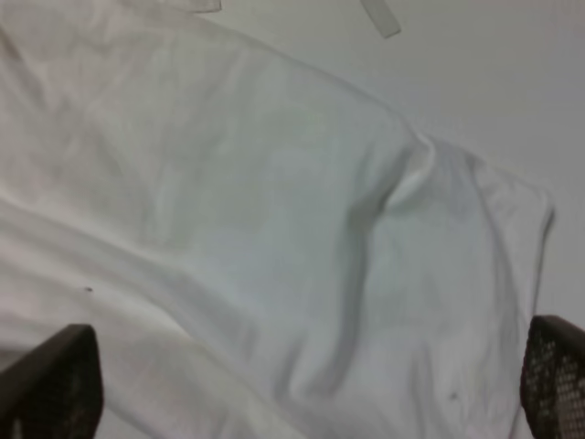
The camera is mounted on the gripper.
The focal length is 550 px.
Operator: What's the depth of the point at <125, 404> in this frame (mm)?
Robot: The point at <125, 404> sits about 285mm away.
Operator: I'm checking: the point at <166, 119> further than 600mm from the camera? Yes or no?
Robot: no
Operator: Please determine how far apart the point at <166, 119> and the point at <125, 404> are. Give it in mm.
Robot: The distance is about 150mm.
Operator: how much further back is the point at <162, 374> compared to the point at <61, 361>
Give it in mm.
Robot: It's 185mm deeper.
Operator: Estimate depth: the point at <87, 148>. Give it in mm.
Robot: I'd estimate 292mm.
Operator: Looking at this photo, what's the depth of the point at <449, 224> (mm)?
Robot: 301mm, roughly.
Operator: If I'm looking through this camera, how far away is the point at <247, 49> (mm)?
Robot: Roughly 300mm.
Operator: Distance, the point at <87, 148> to the point at <247, 49> (mm)?
Robot: Around 100mm, point to point.
